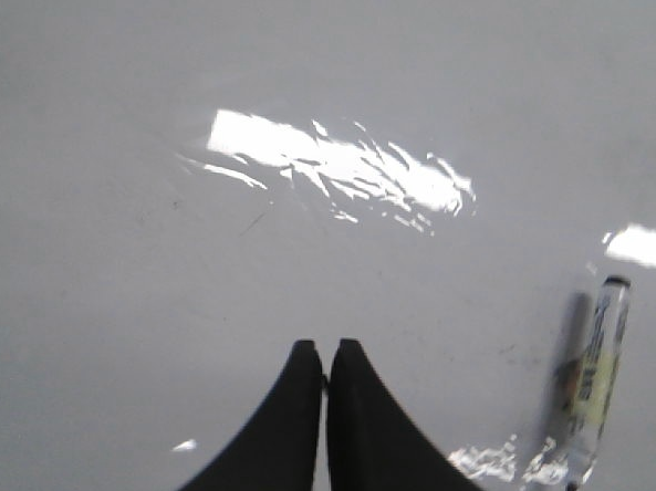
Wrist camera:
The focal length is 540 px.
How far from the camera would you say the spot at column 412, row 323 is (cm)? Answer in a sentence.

Its depth is about 27.8 cm.

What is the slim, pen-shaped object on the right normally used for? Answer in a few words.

writing or drawing

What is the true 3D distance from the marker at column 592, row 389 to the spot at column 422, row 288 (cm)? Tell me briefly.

Roughly 11.0 cm.

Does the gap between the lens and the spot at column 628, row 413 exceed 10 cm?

Yep.

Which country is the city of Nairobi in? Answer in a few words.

Kenya

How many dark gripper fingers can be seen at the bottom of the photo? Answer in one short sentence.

There are two dark gripper fingers.

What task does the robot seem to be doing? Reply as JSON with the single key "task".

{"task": "moving to pick up a marker from a flat surface"}

